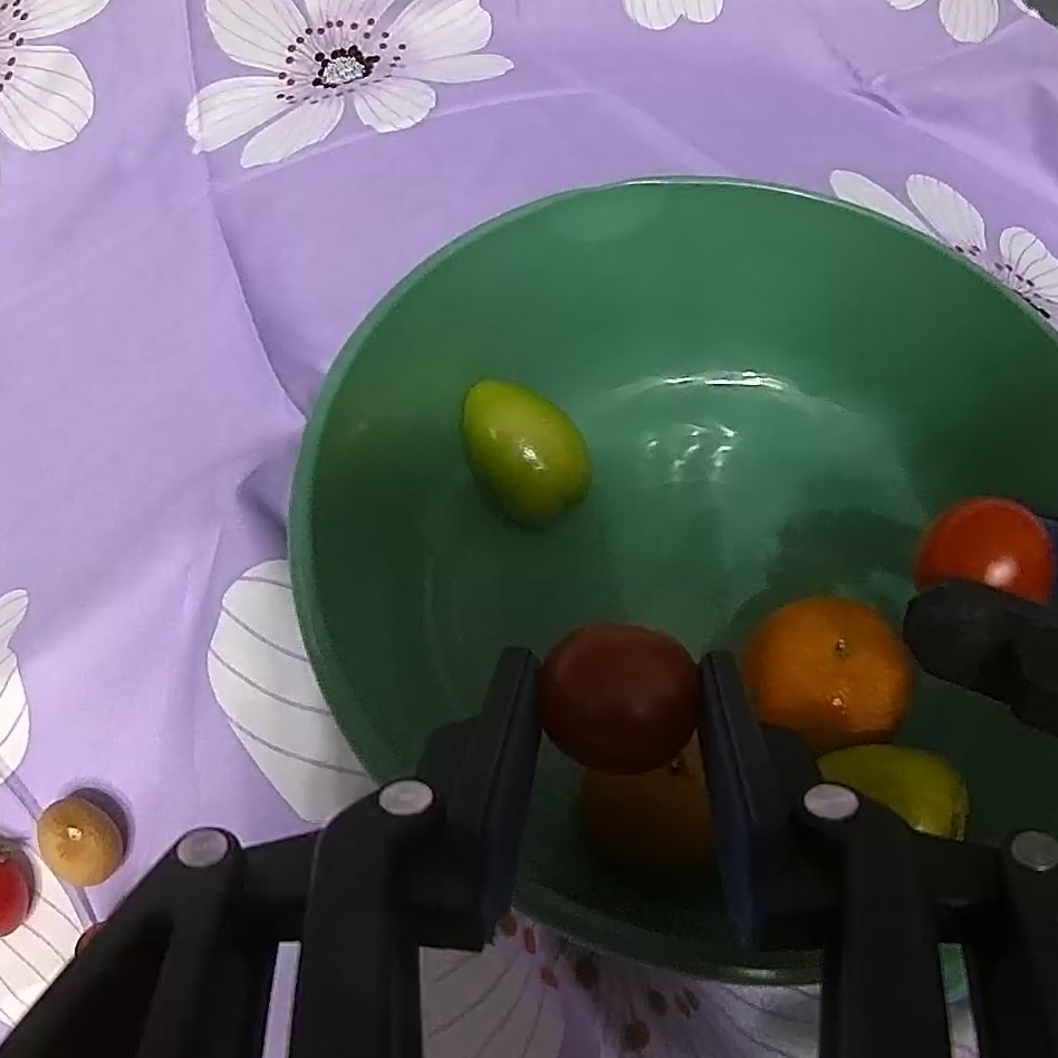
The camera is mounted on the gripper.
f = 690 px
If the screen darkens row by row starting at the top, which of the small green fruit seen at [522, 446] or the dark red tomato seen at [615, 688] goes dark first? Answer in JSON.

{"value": "the small green fruit"}

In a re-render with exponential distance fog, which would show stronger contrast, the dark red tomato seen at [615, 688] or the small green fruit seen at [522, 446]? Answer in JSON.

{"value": "the dark red tomato"}

